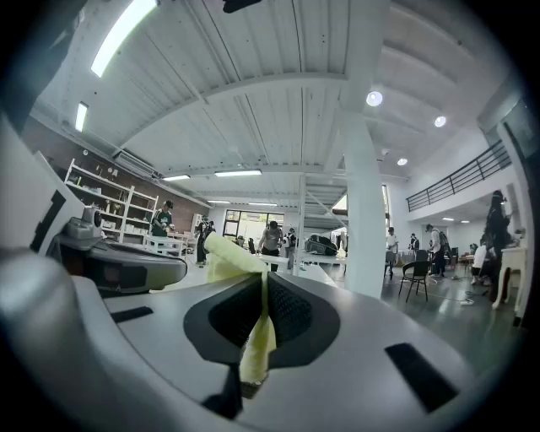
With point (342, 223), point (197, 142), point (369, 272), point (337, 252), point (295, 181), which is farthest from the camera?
point (295, 181)

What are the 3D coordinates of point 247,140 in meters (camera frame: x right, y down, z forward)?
(-0.365, -1.384, 2.283)

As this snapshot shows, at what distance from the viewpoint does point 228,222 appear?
16.582 ft

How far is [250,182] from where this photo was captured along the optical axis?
4.168m

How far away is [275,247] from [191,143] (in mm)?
3081

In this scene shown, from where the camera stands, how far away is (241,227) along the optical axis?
499.3 cm

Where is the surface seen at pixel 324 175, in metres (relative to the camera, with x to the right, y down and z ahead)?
(0.624, -0.382, 1.273)

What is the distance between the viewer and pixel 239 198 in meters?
4.909

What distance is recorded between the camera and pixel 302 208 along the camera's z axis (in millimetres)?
1220

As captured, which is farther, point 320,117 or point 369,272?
point 320,117

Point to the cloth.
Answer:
[252,337]

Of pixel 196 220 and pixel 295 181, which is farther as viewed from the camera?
pixel 196 220

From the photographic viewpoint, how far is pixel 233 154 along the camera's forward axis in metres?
2.766

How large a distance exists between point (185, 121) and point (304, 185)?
2.365m

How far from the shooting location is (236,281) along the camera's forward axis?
3.26 inches

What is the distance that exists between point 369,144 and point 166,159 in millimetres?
4457

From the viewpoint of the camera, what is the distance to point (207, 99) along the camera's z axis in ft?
4.143

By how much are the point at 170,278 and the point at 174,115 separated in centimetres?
278.6
